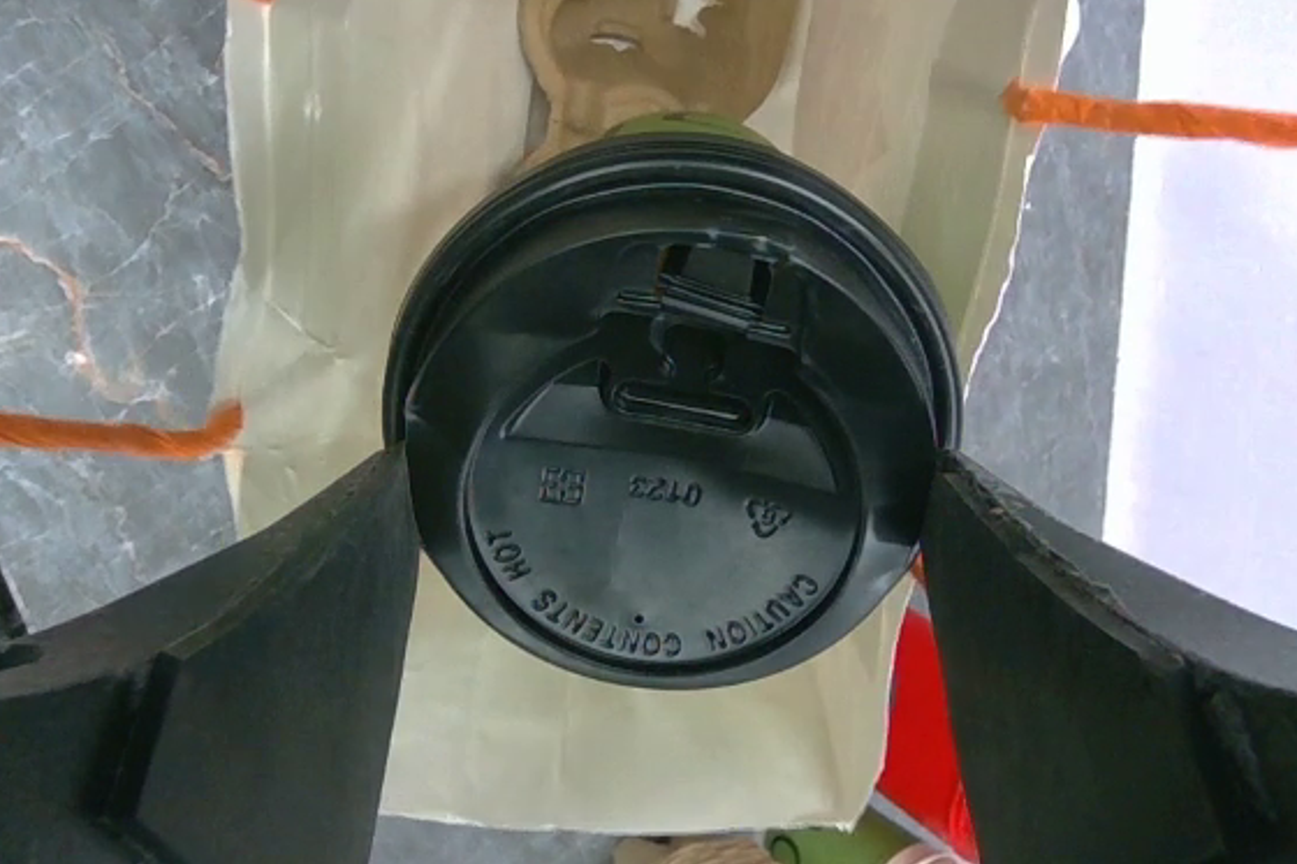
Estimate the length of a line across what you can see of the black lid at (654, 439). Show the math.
True size ≈ 8.3 cm
Opposite edges: (568, 669), (765, 149)
Size in pixels = √((765 - 568)² + (669 - 149)²) = 556 px
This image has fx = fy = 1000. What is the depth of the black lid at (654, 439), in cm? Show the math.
Distance from the camera = focal length × true size / size in pixels = 1000 × 8.3 / 556 = 14.9 cm
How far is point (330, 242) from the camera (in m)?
0.23
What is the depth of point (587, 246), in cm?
12.7
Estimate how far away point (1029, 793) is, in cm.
10.1
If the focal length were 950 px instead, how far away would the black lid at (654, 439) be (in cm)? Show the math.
Distance from the camera = focal length × true size / size in pixels = 950 × 8.3 / 556 = 14.2 cm
